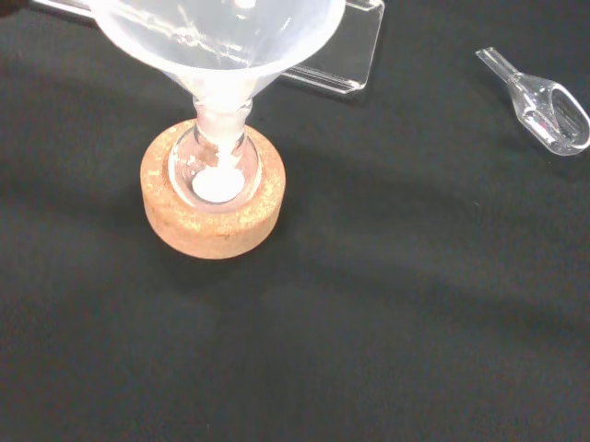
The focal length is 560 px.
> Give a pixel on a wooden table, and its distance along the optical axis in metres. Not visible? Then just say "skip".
skip
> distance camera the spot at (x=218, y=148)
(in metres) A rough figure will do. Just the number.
0.28
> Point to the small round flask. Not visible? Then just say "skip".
(x=218, y=173)
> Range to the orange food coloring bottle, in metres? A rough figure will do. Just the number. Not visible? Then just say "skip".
skip
